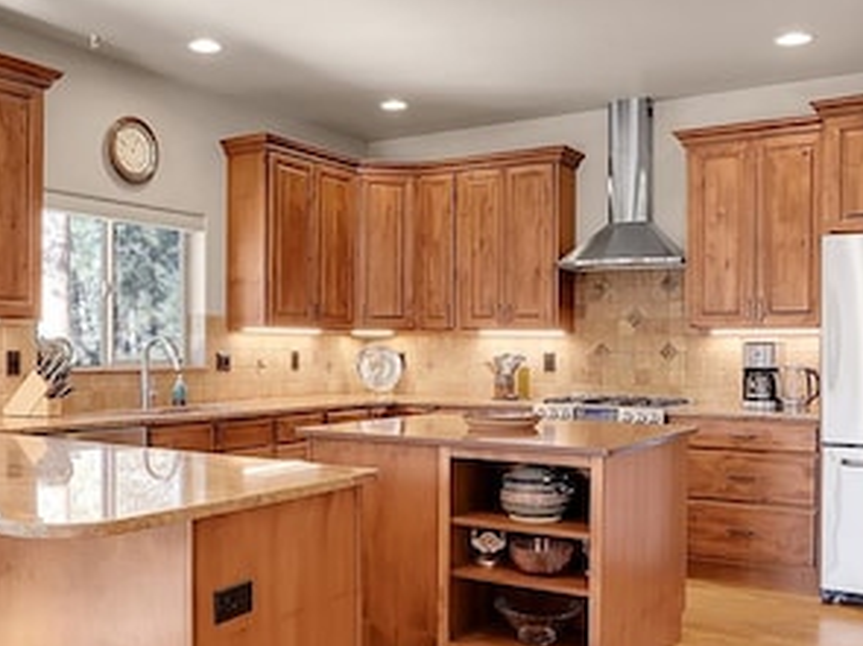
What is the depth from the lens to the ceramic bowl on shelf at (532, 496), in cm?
331.2
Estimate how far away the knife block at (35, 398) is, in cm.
415.6
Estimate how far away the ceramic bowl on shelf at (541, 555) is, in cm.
331.4
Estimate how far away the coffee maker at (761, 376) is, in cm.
528.5
